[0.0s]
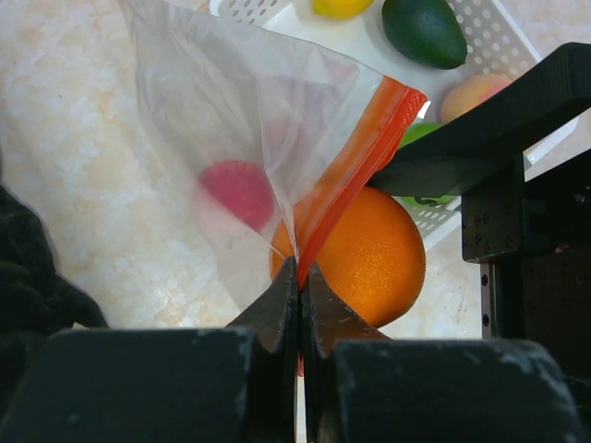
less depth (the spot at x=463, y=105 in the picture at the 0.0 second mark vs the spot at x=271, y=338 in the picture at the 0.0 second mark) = spot at x=271, y=338 in the picture at the 0.0 second mark
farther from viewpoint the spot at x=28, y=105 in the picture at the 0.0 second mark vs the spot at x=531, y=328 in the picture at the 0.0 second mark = spot at x=28, y=105 in the picture at the 0.0 second mark
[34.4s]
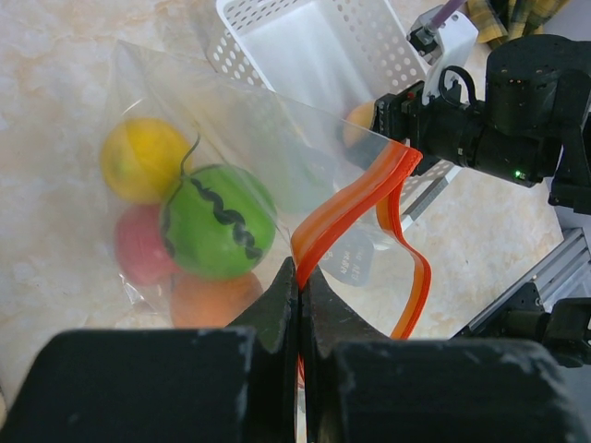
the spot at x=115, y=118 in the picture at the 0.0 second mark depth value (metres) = 0.396
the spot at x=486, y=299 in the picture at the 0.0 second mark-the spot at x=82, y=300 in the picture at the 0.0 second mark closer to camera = spot at x=486, y=299 in the picture at the 0.0 second mark
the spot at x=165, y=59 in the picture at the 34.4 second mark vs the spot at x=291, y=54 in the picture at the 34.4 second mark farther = spot at x=291, y=54 in the picture at the 34.4 second mark
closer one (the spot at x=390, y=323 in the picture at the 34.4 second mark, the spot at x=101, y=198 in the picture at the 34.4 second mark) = spot at x=101, y=198 in the picture at the 34.4 second mark
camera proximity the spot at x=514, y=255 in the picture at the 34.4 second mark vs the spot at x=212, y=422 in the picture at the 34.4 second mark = spot at x=212, y=422 in the picture at the 34.4 second mark
